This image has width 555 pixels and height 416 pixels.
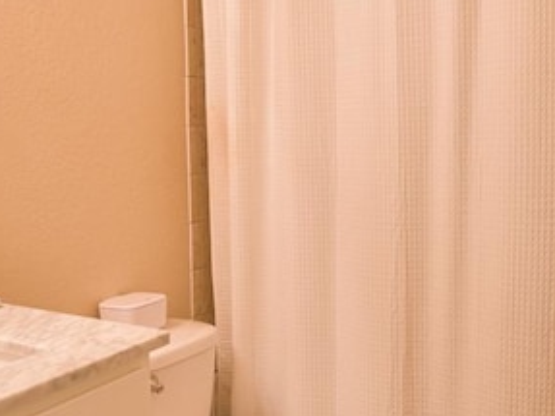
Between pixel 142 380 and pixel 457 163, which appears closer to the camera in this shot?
pixel 142 380

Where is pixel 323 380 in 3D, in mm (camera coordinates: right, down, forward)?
(129, 485, 2075)

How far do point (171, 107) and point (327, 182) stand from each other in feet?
1.77

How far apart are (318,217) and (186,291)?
523mm

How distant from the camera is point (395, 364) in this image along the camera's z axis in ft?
6.39

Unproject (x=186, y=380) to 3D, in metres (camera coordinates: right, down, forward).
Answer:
(-0.24, 0.44, 1.88)

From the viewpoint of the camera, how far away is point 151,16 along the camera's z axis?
210cm

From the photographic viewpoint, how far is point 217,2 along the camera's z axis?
7.04ft

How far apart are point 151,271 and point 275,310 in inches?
15.0

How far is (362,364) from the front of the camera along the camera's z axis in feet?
6.51

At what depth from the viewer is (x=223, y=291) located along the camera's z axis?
222 centimetres

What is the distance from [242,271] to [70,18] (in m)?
0.85

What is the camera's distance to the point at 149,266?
83.9 inches

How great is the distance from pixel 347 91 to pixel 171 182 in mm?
605

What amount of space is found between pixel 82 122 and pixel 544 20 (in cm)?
114

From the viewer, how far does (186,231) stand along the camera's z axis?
228cm

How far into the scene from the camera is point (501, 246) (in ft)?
5.92

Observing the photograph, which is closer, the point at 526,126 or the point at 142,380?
the point at 142,380

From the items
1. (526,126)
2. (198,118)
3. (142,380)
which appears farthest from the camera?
(198,118)

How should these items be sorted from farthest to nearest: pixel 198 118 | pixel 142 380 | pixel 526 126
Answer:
1. pixel 198 118
2. pixel 526 126
3. pixel 142 380

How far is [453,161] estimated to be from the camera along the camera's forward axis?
72.9 inches

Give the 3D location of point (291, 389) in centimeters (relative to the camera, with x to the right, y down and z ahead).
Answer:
(4, 52, 210)

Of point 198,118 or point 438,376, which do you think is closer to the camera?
point 438,376
